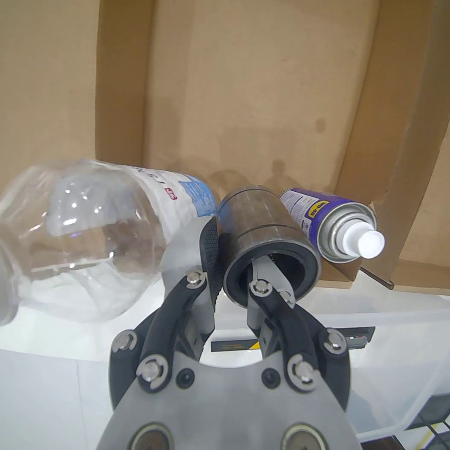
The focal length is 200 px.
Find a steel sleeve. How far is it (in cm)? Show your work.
Pixel: (264, 238)
Edges: (218, 252), (306, 236)
Size in pixels = √((306 - 218)² + (252 - 236)²) = 89 px
Actual size ≈ 5.1 cm
Distance = focal length × actual size / size in pixels = 200 × 5.1 / 89 = 11.5 cm
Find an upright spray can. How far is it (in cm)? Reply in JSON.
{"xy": [325, 225], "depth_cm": 13.3}
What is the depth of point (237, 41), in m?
0.17
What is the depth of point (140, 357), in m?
0.07
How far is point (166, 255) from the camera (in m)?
0.11
